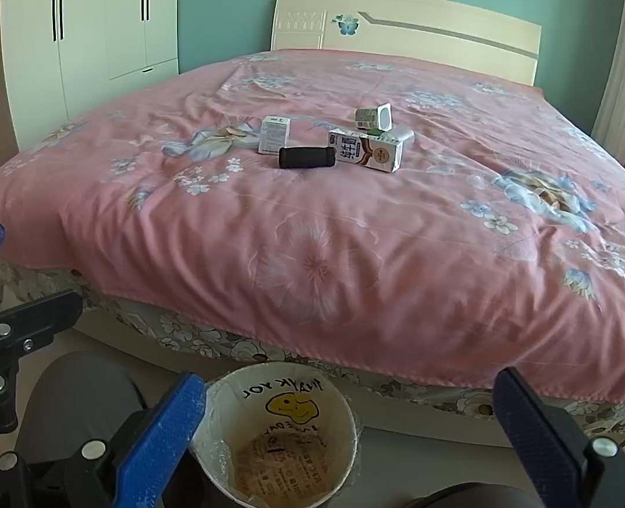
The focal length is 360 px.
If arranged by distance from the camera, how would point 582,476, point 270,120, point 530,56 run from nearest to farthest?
point 582,476
point 270,120
point 530,56

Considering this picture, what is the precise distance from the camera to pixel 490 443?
644 millimetres

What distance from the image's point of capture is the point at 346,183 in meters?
0.498

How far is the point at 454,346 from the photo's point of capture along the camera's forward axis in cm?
38.2

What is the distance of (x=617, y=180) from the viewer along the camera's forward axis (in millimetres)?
653

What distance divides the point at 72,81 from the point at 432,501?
246.6cm

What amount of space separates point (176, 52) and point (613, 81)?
125.93 inches

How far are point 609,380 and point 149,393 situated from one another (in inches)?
37.91

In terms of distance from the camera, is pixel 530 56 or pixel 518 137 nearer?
pixel 518 137

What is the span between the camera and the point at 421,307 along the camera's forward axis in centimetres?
38.1

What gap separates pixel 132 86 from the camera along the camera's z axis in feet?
7.065

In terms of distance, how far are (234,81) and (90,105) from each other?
1.357 meters

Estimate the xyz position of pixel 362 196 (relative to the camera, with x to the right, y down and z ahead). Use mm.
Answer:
(66, -76, 466)

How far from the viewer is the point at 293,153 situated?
0.531 m

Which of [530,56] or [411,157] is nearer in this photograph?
[411,157]

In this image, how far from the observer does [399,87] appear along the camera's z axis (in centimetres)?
121.9

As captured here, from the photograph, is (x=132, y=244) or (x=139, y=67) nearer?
(x=132, y=244)

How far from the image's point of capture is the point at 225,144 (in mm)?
611

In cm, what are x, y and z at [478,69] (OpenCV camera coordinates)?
(103.5, -122.4, 191.9)

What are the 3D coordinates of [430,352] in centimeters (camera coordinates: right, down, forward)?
(13.9, 11.7, 39.5)

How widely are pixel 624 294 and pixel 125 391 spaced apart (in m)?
0.652

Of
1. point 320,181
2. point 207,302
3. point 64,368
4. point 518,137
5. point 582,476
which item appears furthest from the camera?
point 518,137

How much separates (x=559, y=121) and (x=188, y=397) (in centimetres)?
156.7
